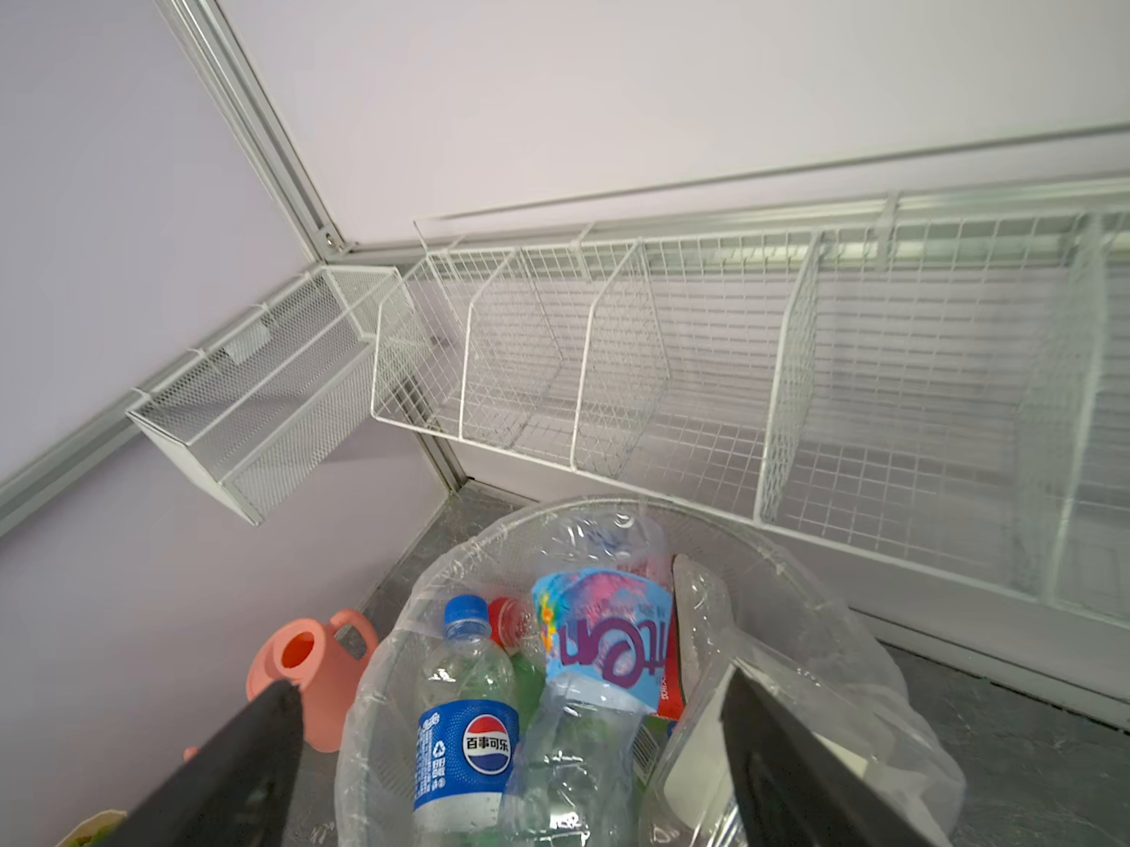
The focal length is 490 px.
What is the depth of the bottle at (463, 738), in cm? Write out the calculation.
True size ≈ 5.3 cm
Edges: (417, 737), (517, 740)
Apparent size = sqrt((517 - 417)^2 + (740 - 737)^2) = 100 px
Depth = focal length * true size / apparent size = 490 * 5.3 / 100 = 26.0 cm
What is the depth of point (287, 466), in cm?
45.9
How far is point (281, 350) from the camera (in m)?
0.567
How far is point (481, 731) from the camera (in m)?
0.259
